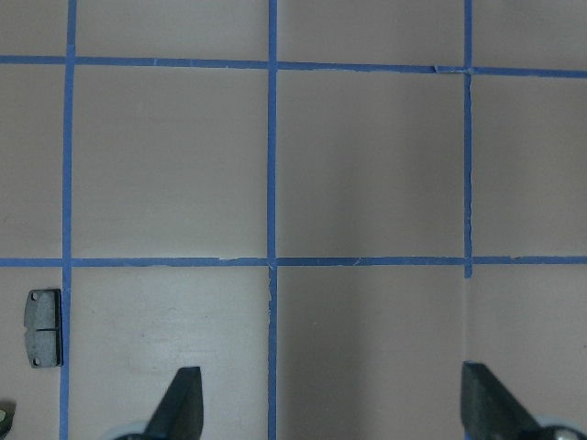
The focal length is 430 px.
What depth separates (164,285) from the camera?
503mm

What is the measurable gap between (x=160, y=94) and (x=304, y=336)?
337mm

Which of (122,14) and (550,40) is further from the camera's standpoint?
(550,40)

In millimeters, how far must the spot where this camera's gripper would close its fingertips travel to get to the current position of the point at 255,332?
361

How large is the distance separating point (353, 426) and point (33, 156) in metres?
0.497

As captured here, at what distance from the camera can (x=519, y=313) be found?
20.89 inches

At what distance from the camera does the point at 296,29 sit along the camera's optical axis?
0.522 m

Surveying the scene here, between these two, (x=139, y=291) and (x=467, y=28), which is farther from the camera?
(x=467, y=28)

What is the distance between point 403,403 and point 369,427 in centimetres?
5.0

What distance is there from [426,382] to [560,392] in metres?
0.175

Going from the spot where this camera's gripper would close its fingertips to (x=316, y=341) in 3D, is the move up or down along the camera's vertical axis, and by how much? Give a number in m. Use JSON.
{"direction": "down", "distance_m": 0.087}

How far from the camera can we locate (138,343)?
499 millimetres

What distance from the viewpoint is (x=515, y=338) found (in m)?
0.529

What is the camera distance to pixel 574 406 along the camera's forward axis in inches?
20.95

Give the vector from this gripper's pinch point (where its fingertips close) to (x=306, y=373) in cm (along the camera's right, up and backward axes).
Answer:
(0.1, -12.5, -35.1)

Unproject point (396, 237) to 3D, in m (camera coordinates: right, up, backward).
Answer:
(0.124, -0.020, -0.523)

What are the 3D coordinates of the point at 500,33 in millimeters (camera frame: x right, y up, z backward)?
(259, 239, -538)

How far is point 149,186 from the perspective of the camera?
50.5 centimetres

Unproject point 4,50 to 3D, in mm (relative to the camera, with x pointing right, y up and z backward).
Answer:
(-344, 201, -498)

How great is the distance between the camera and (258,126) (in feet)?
1.692

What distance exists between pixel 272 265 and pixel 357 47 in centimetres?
28.8

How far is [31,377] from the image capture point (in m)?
0.490

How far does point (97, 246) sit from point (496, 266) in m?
0.484

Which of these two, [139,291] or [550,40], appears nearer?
[139,291]

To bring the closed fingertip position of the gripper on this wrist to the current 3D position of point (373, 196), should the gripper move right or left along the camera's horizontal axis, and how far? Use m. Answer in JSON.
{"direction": "right", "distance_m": 0.083}
